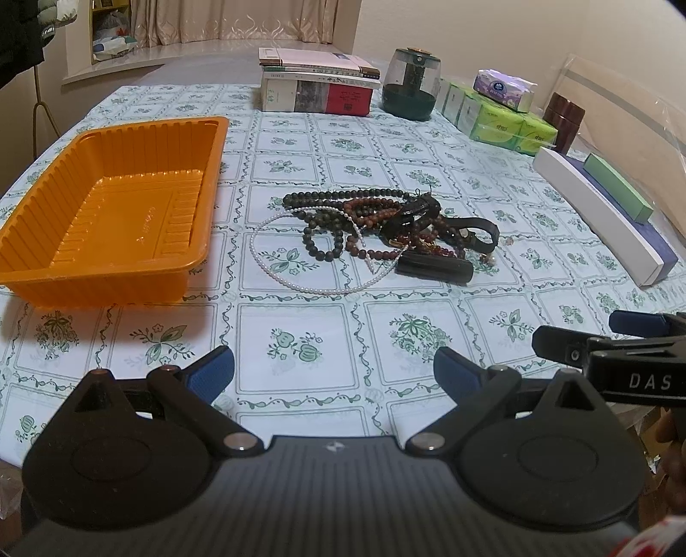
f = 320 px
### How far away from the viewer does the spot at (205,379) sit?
10.9 cm

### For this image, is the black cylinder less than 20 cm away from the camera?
no

